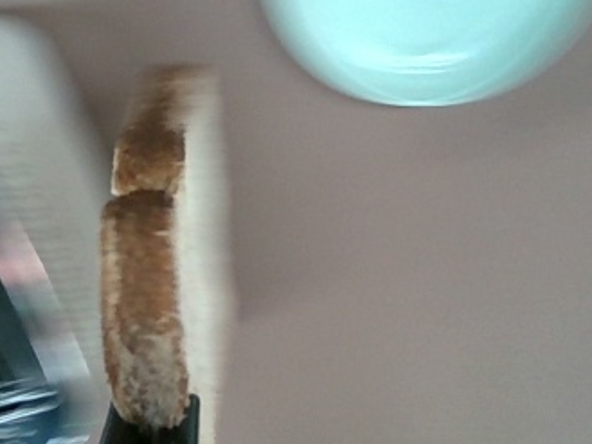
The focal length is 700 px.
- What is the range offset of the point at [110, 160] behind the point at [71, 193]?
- Along the optical axis, the point at [110, 160] is offset behind the point at [71, 193] by 0.076 metres.
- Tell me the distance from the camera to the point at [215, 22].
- The distance between the lens and the point at [215, 22] is 0.468 metres.
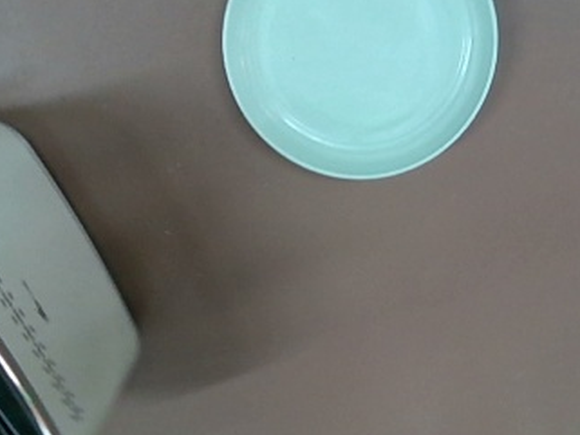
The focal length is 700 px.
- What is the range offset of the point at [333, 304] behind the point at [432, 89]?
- Along the optical axis, the point at [333, 304] is offset behind the point at [432, 89] by 0.083 metres.
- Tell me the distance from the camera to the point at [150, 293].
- The distance between the lens and the point at [150, 293] is 0.615 metres.
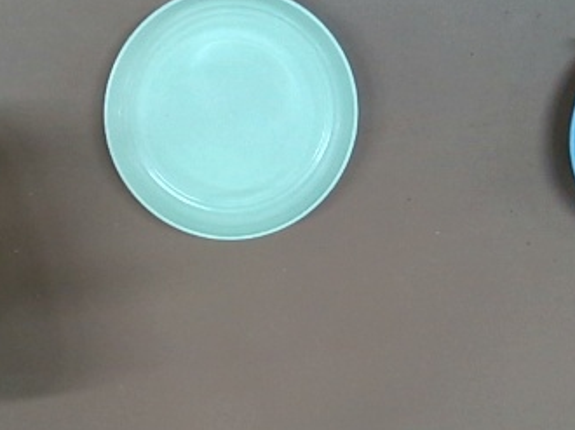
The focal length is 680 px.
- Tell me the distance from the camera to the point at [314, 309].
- The distance between the lens and the point at [314, 309] is 0.615 metres.
